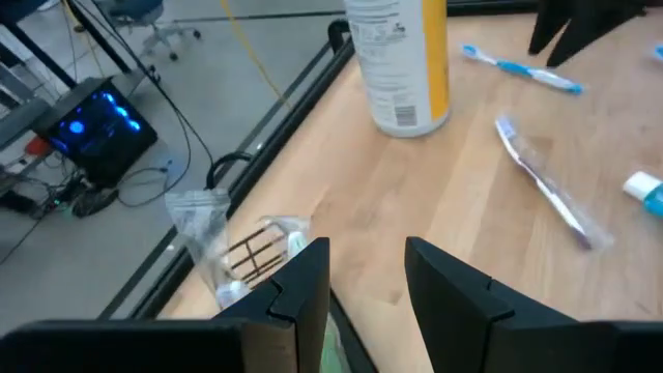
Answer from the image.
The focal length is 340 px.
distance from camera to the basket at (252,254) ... 16 in.
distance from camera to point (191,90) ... 103 in.
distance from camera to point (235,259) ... 16 in.
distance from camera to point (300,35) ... 105 in.
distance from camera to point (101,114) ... 79 in.
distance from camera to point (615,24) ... 12 in.
